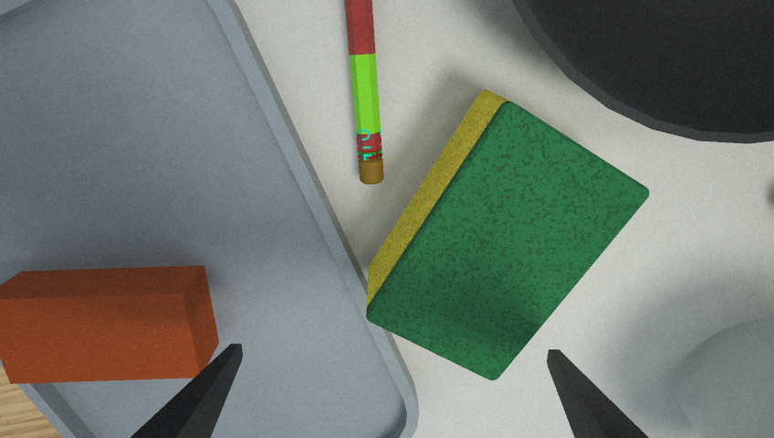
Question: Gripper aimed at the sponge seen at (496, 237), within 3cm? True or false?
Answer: false

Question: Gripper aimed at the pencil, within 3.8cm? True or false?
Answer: false

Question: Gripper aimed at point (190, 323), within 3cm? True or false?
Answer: false

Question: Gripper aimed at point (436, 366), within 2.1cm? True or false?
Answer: false

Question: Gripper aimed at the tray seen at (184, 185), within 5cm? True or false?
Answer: false

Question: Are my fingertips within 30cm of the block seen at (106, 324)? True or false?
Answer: true

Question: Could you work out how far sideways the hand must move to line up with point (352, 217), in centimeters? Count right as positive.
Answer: -1.8

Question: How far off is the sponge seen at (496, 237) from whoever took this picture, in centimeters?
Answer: 15.3

